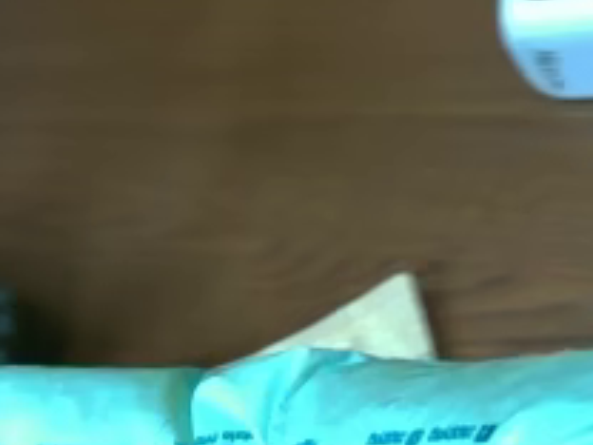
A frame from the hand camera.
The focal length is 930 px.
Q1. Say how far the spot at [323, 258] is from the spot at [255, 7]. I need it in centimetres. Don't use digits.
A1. twenty-three centimetres

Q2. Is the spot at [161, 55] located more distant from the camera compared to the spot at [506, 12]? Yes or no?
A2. yes

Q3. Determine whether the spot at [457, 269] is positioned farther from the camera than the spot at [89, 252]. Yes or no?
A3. no

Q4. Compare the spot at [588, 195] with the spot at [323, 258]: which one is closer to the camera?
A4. the spot at [588, 195]

